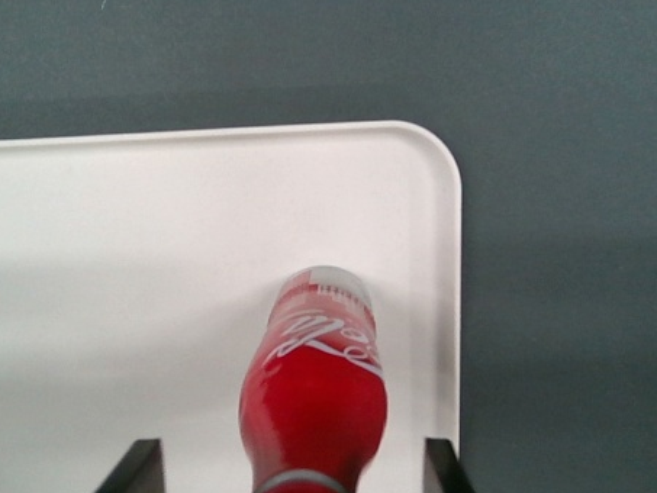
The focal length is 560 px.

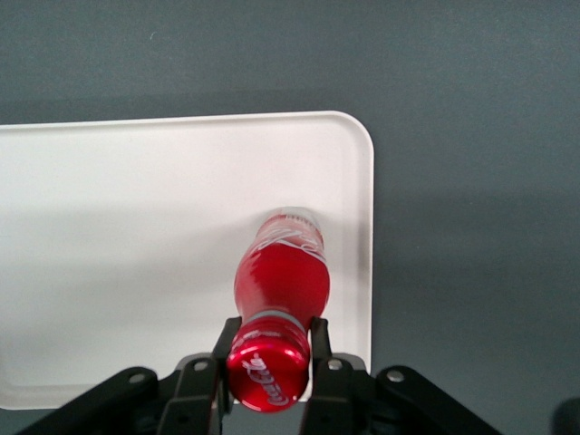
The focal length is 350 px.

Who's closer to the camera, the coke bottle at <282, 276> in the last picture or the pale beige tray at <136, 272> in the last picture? coke bottle
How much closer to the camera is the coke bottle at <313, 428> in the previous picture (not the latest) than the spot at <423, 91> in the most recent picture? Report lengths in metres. 0.14
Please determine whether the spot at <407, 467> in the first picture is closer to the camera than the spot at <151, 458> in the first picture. No
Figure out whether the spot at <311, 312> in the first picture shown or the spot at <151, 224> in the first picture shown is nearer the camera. spot at <311, 312> in the first picture shown
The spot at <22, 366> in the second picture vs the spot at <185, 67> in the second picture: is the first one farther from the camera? Yes
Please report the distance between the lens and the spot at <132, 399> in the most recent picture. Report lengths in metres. 0.10
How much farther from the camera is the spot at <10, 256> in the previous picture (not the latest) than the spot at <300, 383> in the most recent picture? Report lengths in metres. 0.17
